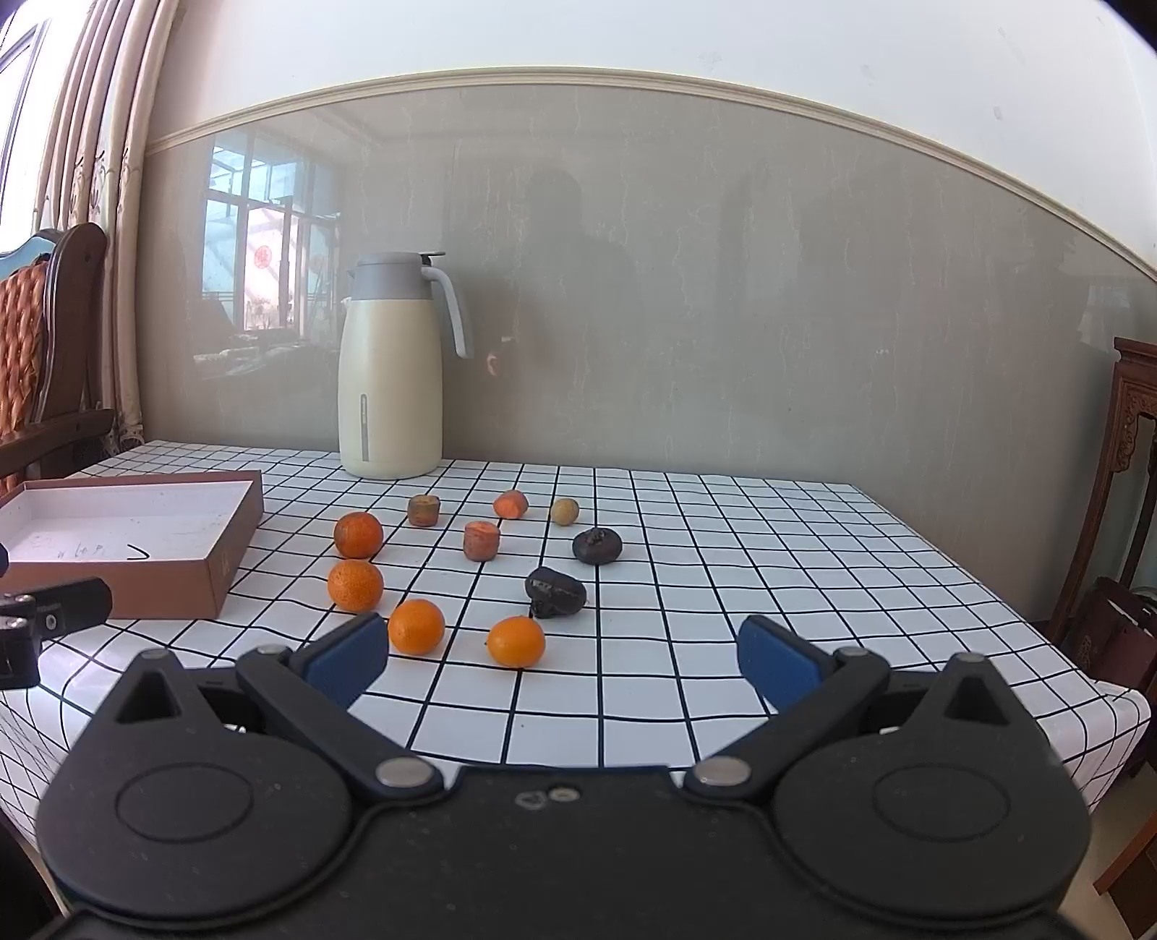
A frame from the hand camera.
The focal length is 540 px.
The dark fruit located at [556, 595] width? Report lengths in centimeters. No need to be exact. approximately 4 cm
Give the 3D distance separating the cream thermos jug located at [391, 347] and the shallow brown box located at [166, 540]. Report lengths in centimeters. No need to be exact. approximately 33 cm
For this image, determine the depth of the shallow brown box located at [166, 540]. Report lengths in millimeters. approximately 407 mm
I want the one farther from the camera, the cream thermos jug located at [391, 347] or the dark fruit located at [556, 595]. the cream thermos jug
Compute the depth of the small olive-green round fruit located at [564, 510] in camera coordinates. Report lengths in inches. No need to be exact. approximately 21 in
